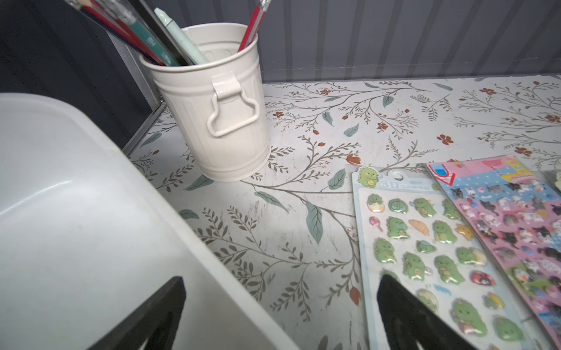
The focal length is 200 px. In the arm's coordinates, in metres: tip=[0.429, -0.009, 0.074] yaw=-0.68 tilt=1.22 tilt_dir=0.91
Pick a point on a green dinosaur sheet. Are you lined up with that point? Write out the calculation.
Green dinosaur sheet: at (424, 242)
Where the gripper would land, going straight down: (286, 312)
Error right in the picture: about 0.115 m
Error up in the picture: about 0.043 m
Picture right, in the arm's axes = (cos(yaw), sin(yaw)) = (cos(-0.68), sin(-0.68)) = (0.778, -0.629)
Picture up, in the arm's axes = (-sin(yaw), cos(yaw)) = (0.629, 0.778)
Move = error right * picture right + error up * picture up = 0.115 * (0.778, -0.629) + 0.043 * (0.629, 0.778) = (0.117, -0.039) m
Target = tip + move = (0.429, -0.009) + (0.117, -0.039) = (0.546, -0.048) m
Distance to move = sqrt(0.117^2 + (-0.039)^2) = 0.123 m
Lined up (within 0.02 m)? 0.123 >= 0.02, so no
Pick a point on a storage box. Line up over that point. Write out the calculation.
Storage box: at (76, 211)
Where the gripper would land, going straight down: (286, 312)
Error right in the picture: about -0.133 m
Error up in the picture: about 0.043 m
Picture right, in the arm's axes = (cos(yaw), sin(yaw)) = (cos(-0.68), sin(-0.68)) = (0.778, -0.629)
Picture up, in the arm's axes = (-sin(yaw), cos(yaw)) = (0.629, 0.778)
Move = error right * picture right + error up * picture up = -0.133 * (0.778, -0.629) + 0.043 * (0.629, 0.778) = (-0.076, 0.117) m
Target = tip + move = (0.429, -0.009) + (-0.076, 0.117) = (0.353, 0.108) m
Distance to move = sqrt((-0.076)^2 + 0.117^2) = 0.140 m
Lined up before moving (within 0.02 m)? 0.140 >= 0.02, so no
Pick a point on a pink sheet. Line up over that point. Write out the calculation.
Pink sheet: at (501, 218)
Where the gripper would land, going straight down: (286, 312)
Error right in the picture: about 0.188 m
Error up in the picture: about 0.060 m
Picture right, in the arm's axes = (cos(yaw), sin(yaw)) = (cos(-0.68), sin(-0.68)) = (0.778, -0.629)
Picture up, in the arm's axes = (-sin(yaw), cos(yaw)) = (0.629, 0.778)
Move = error right * picture right + error up * picture up = 0.188 * (0.778, -0.629) + 0.060 * (0.629, 0.778) = (0.184, -0.072) m
Target = tip + move = (0.429, -0.009) + (0.184, -0.072) = (0.613, -0.081) m
Distance to move = sqrt(0.184^2 + (-0.072)^2) = 0.198 m
Lined up before moving (within 0.02 m)? 0.198 >= 0.02, so no
